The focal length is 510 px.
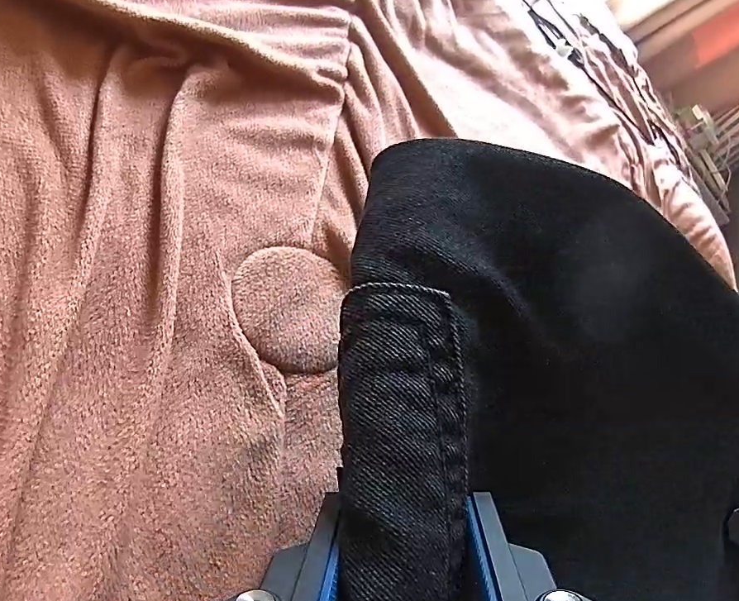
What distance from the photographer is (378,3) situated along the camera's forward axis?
31.0cm

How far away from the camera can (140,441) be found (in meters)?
0.118

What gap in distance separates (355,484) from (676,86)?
1904 millimetres

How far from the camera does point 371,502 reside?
0.298ft

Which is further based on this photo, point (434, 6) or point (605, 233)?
point (434, 6)

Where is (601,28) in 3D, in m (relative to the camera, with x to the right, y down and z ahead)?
(0.396, -0.501, 0.743)

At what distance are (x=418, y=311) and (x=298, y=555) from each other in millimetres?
56

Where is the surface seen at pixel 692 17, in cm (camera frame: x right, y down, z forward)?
(102.0, -98.3, 123.0)

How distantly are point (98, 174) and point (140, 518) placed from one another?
0.343ft

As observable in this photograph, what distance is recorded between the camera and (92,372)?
4.82 inches

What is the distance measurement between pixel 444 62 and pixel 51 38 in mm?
285

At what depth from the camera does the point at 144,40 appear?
177mm

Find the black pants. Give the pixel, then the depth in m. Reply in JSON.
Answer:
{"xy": [564, 329], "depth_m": 0.139}

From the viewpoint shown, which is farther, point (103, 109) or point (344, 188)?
point (344, 188)

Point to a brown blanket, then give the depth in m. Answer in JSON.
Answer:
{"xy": [26, 262], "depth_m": 0.121}

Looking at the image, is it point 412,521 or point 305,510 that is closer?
point 412,521

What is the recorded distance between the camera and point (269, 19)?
24.3cm

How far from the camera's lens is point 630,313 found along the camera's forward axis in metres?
0.146

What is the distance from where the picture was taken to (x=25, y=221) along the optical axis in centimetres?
12.5
